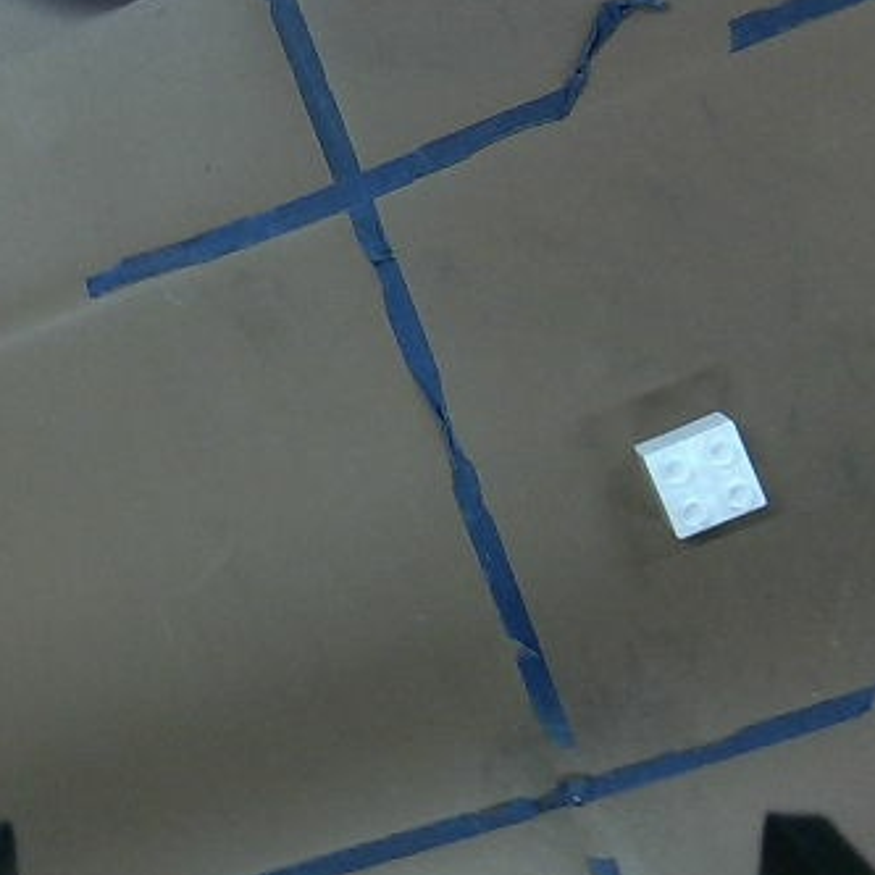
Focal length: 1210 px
Input: Measure the width of the block @ (697, 463) from the image.
Options: 3.2 centimeters | 1.4 centimeters | 1.0 centimeters | 2.2 centimeters
Output: 3.2 centimeters
